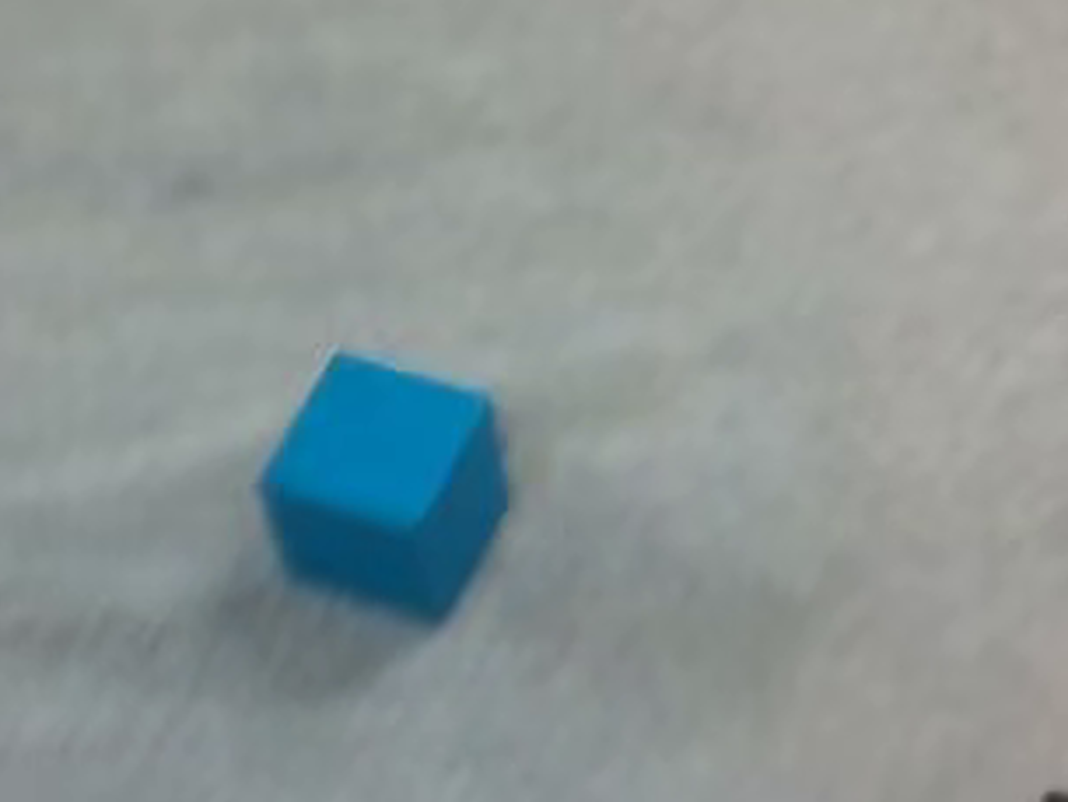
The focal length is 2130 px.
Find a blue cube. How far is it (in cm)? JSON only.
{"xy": [383, 481], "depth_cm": 45.5}
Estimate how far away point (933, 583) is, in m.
0.47
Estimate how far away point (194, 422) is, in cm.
52.2
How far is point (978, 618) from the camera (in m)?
0.46
